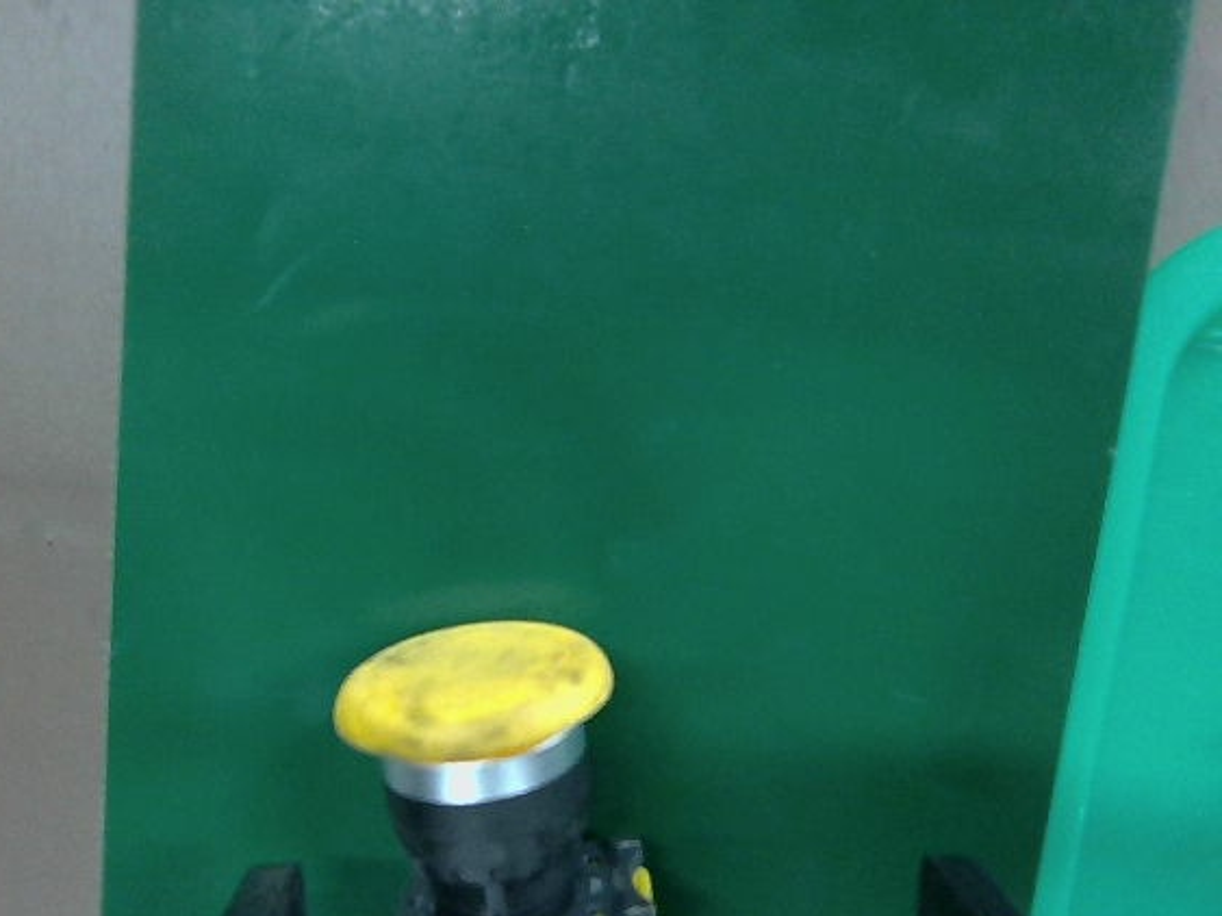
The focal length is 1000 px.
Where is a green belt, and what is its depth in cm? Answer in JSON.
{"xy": [702, 326], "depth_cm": 14.5}
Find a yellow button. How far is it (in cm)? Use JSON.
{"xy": [476, 691], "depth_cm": 14.4}
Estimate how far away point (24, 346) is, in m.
0.22
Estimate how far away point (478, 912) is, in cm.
14.7
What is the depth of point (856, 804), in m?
0.15
